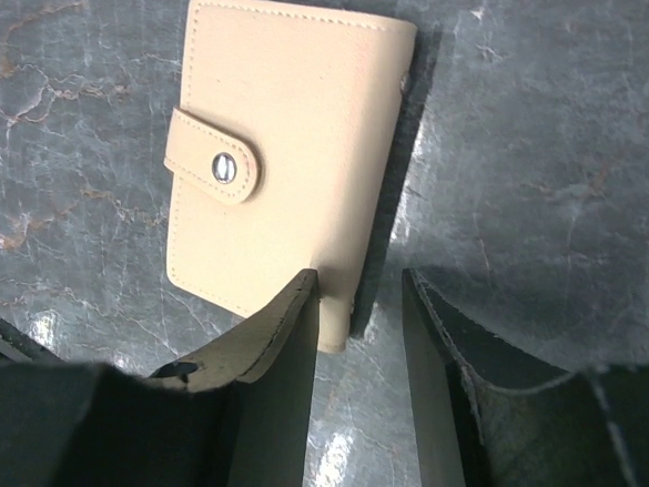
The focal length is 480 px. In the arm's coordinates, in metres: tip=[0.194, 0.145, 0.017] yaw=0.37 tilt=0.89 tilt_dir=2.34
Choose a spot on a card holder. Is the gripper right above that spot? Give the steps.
Card holder: pixel (293, 70)
Going straight down, the gripper lands at: (368, 274)
Gap right in the picture ≈ -0.018 m
Gap up in the picture ≈ 0.063 m
Picture right, in the arm's axes = (cos(yaw), sin(yaw)) = (cos(0.37), sin(0.37)) = (0.932, 0.362)
Picture up, in the arm's axes = (-sin(yaw), cos(yaw)) = (-0.362, 0.932)
Move = gap right · picture right + gap up · picture up = -0.018 · (0.932, 0.362) + 0.063 · (-0.362, 0.932) = (-0.040, 0.052) m
New position = tip + move = (0.194, 0.145) + (-0.040, 0.052) = (0.154, 0.197) m
Length of the move = √((-0.040)² + 0.052²) = 0.066 m
Lined up (within 0.02 m)? 0.066 ≥ 0.02, so no
